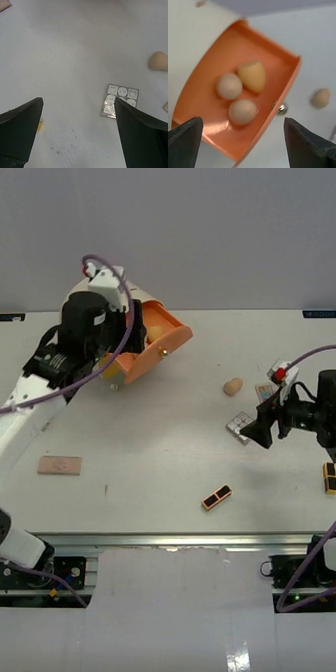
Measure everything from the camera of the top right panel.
Would the orange drawer seen at (203, 75) remain out ahead of the end effector after it moves 6 centimetres forward? (yes/no)
Answer:
yes
Is the orange drawer seen at (203, 75) leftwards compared to the claw? (yes/no)
Answer:
yes
